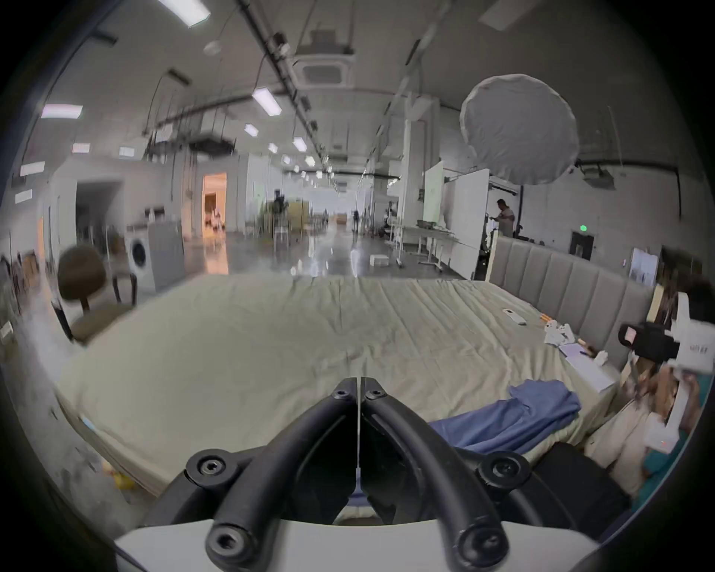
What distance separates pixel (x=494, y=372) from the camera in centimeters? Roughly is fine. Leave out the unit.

49

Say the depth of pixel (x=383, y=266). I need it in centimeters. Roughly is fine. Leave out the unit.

368

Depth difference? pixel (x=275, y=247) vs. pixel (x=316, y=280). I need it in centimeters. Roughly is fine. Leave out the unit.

337

